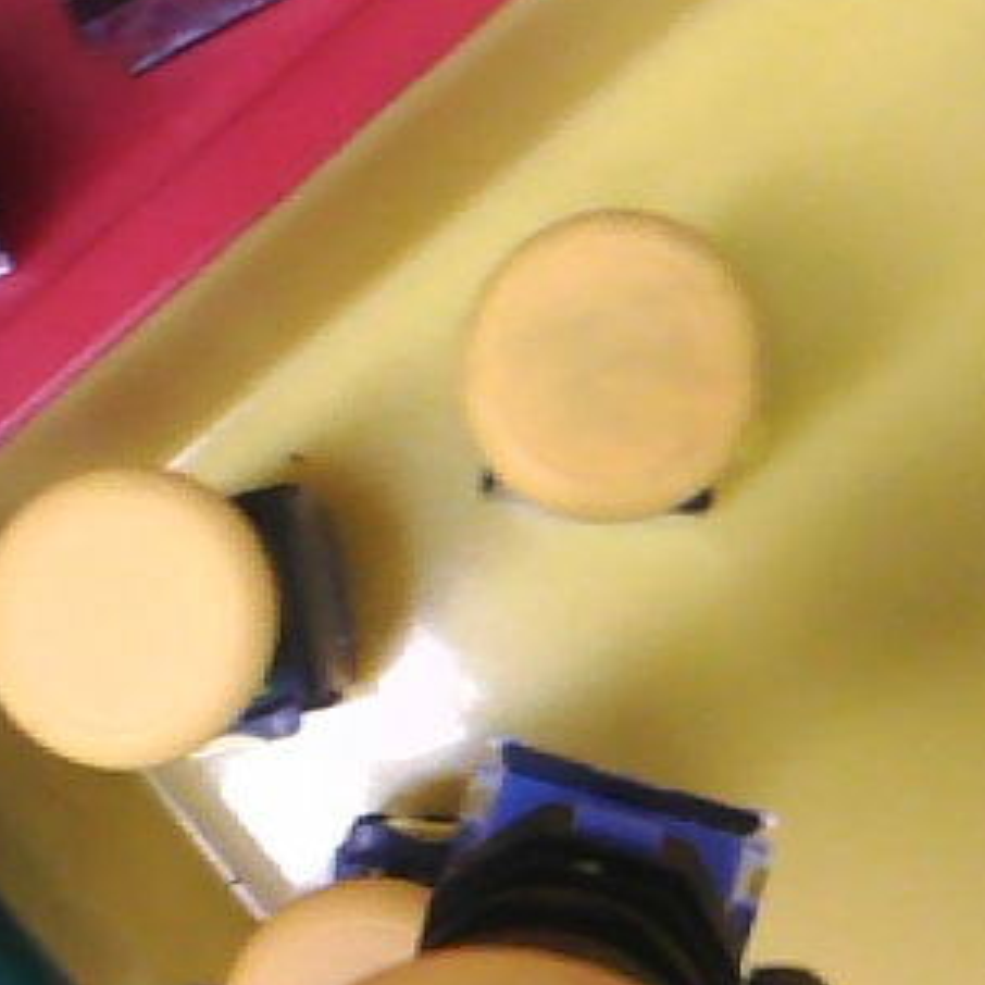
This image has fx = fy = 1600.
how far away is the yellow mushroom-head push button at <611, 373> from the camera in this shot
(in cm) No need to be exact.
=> 20 centimetres
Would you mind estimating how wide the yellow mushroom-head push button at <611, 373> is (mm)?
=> 36 millimetres
